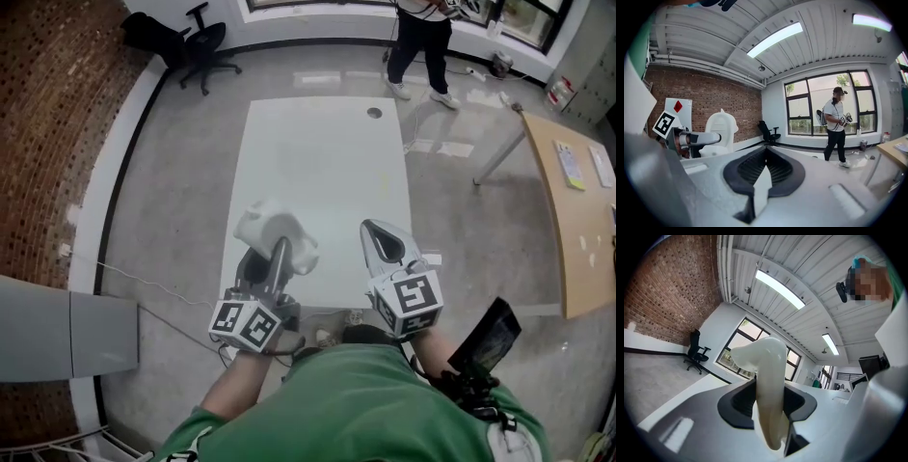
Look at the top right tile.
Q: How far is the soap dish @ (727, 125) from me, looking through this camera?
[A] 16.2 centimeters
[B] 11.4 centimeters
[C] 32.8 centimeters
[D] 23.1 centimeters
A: [A]
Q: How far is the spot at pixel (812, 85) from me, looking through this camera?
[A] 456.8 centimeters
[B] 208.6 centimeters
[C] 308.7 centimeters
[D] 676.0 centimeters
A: [B]
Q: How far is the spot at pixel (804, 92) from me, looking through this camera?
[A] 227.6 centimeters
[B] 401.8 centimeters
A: [A]
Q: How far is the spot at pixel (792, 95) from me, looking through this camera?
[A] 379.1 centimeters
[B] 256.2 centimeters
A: [B]
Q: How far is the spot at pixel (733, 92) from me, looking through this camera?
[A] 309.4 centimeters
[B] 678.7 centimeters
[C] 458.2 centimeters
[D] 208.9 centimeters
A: [D]
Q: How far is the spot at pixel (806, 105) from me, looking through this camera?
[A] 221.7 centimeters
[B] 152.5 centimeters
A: [A]
